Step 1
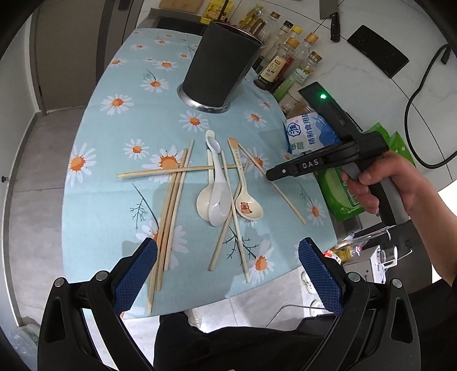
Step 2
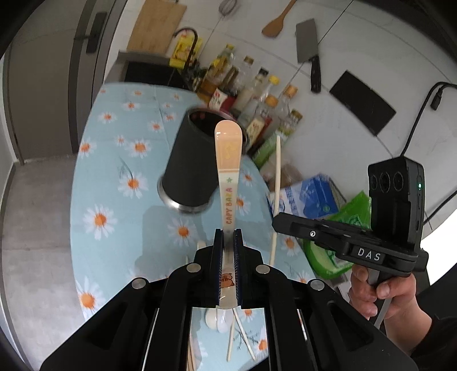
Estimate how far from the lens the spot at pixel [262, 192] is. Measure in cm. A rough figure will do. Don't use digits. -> Forty-six centimetres.
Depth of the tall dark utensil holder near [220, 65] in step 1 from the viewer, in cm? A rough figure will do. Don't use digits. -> Twenty-three centimetres.
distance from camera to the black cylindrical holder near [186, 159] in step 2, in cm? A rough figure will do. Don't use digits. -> Twenty-four centimetres.
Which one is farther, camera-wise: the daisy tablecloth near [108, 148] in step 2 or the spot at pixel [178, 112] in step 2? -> The spot at pixel [178, 112] in step 2.
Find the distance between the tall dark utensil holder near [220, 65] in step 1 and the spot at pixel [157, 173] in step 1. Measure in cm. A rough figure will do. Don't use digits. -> Twenty centimetres.
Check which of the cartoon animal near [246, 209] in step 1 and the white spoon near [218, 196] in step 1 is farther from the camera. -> The cartoon animal.
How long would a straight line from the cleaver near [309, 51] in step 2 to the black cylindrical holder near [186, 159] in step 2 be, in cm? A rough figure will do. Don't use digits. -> Forty-nine centimetres.
